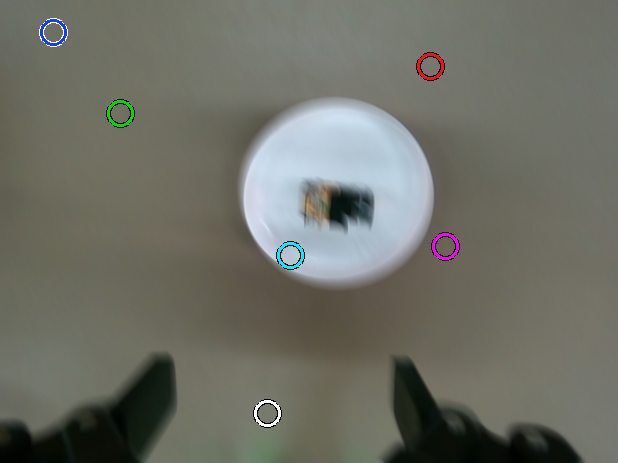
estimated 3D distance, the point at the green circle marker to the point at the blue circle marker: 8.5 cm
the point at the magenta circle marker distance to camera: 39.9 cm
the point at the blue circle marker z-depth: 33.6 cm
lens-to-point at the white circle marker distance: 50.5 cm
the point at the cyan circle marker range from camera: 40.1 cm
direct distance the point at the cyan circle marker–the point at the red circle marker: 22.7 cm
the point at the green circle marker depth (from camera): 36.1 cm
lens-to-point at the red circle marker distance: 33.2 cm
